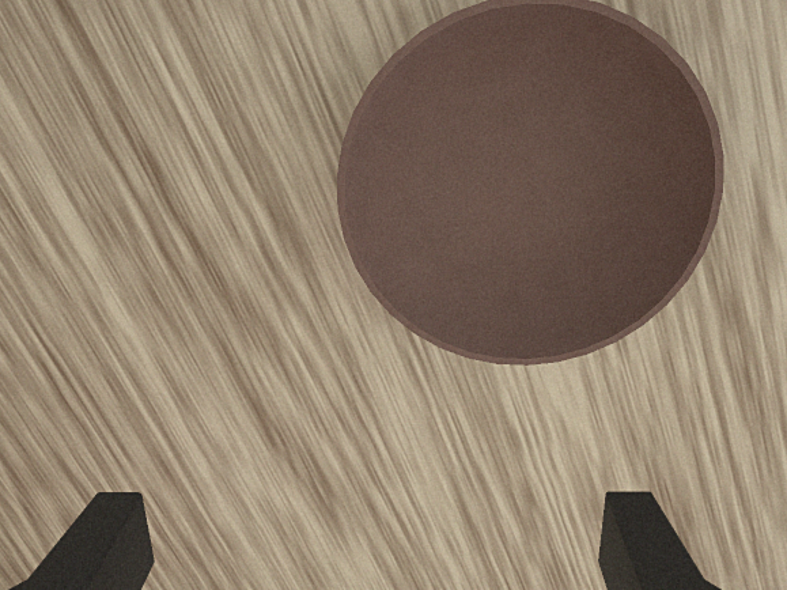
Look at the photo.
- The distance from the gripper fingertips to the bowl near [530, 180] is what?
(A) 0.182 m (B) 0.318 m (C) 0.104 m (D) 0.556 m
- A
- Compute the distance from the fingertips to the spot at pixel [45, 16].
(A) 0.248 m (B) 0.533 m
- A
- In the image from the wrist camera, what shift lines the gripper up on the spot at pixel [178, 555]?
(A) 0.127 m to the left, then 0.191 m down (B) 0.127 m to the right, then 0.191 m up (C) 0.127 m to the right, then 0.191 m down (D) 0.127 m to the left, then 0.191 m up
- A
